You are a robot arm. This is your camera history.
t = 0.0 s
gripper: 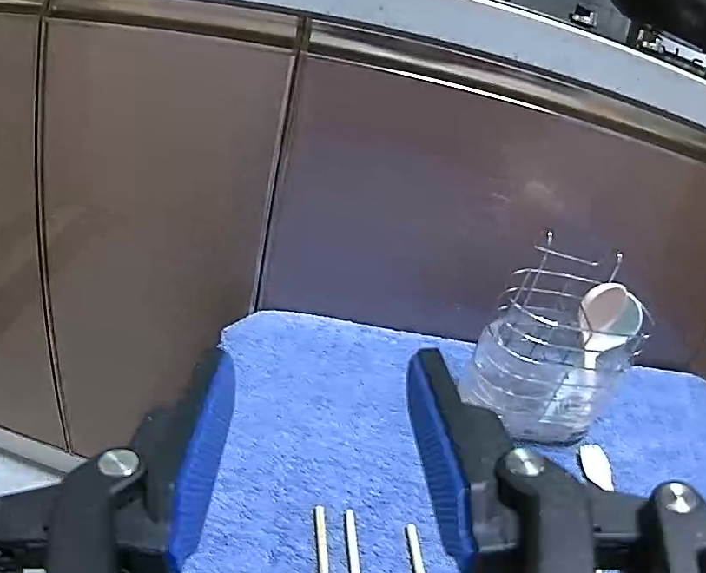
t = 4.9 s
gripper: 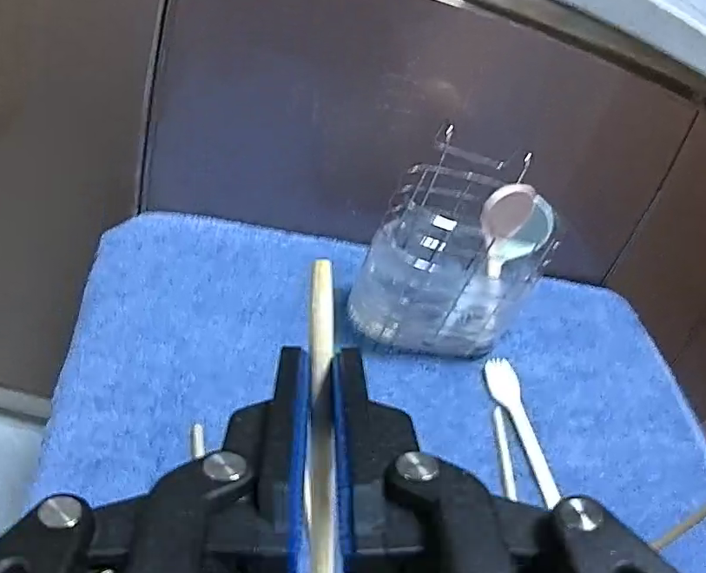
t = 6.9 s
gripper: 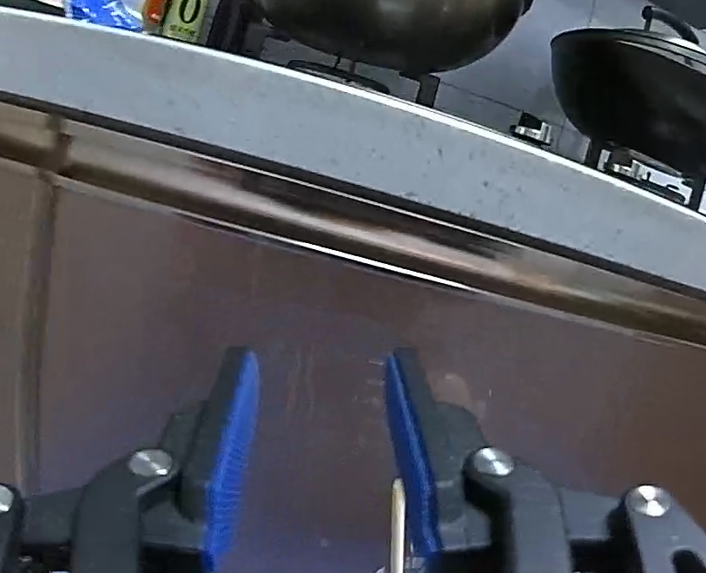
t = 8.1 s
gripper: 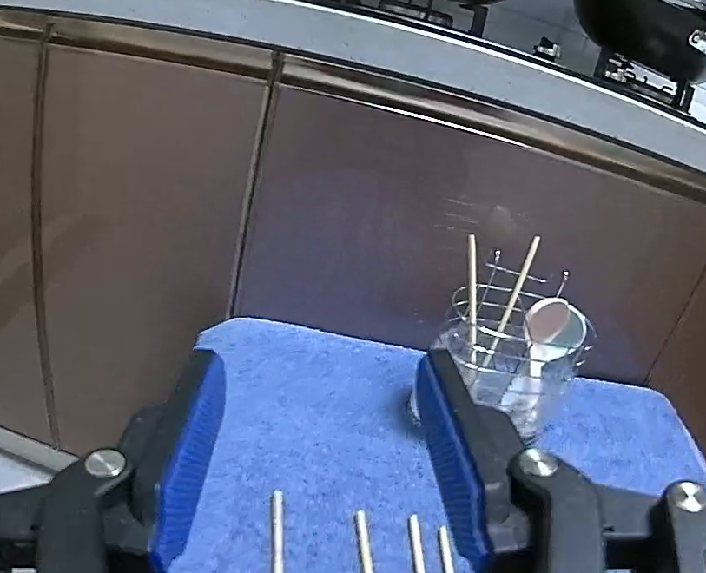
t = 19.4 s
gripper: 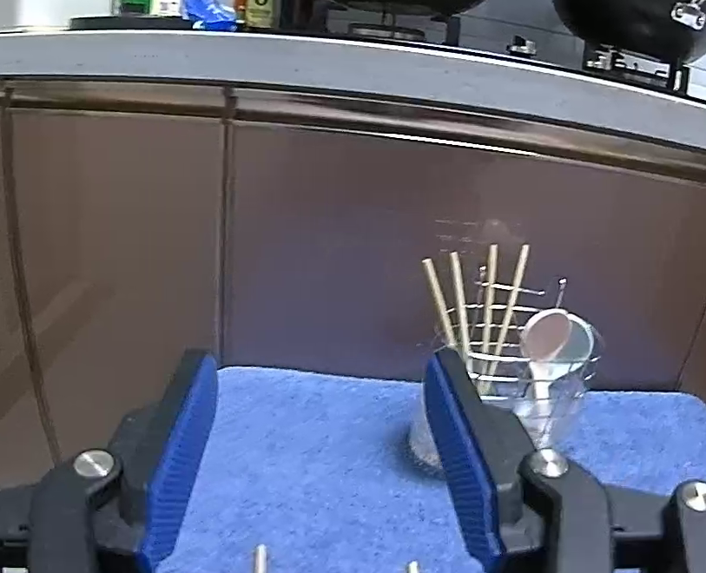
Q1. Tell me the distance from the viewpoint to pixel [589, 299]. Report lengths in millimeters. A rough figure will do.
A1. ~533 mm

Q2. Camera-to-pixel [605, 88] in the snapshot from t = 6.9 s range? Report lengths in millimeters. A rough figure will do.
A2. ~527 mm

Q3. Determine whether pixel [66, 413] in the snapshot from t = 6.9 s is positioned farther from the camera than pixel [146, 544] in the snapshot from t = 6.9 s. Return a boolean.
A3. true

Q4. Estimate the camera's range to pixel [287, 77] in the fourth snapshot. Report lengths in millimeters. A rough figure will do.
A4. ~470 mm

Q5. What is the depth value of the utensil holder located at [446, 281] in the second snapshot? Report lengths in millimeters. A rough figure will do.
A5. ~402 mm

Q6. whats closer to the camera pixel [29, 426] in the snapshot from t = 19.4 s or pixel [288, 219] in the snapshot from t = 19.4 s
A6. pixel [288, 219] in the snapshot from t = 19.4 s

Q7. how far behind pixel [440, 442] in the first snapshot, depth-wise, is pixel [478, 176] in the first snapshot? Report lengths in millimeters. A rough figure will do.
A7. ~386 mm

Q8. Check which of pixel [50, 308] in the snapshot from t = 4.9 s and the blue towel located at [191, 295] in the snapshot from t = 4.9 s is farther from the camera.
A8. pixel [50, 308] in the snapshot from t = 4.9 s

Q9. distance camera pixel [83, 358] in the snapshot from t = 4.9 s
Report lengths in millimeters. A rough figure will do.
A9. ~339 mm

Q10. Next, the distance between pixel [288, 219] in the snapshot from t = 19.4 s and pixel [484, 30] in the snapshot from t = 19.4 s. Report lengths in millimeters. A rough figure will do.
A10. ~678 mm

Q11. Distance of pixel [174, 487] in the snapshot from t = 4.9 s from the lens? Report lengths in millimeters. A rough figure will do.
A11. ~77 mm

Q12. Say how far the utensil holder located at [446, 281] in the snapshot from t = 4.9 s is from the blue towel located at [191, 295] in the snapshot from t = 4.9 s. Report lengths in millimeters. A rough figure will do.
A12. ~202 mm

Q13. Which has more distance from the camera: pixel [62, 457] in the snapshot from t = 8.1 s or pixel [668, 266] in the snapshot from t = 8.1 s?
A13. pixel [62, 457] in the snapshot from t = 8.1 s

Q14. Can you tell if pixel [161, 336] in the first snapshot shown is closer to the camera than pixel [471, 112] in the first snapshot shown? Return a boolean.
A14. false

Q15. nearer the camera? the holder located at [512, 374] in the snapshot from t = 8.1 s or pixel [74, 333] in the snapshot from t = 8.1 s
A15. the holder located at [512, 374] in the snapshot from t = 8.1 s

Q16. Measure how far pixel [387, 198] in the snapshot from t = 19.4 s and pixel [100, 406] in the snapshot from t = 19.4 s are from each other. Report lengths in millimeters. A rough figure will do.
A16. ~440 mm

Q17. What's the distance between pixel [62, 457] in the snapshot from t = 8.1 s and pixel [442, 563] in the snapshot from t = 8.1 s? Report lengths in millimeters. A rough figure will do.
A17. ~665 mm

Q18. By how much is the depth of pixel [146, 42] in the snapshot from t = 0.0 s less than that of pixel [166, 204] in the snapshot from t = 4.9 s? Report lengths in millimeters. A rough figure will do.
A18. 79 mm

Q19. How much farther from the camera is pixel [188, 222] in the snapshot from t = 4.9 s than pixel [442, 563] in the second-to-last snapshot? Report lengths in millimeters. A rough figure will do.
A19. 115 mm

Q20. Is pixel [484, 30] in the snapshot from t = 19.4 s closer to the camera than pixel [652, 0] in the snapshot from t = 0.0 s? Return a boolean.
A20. false

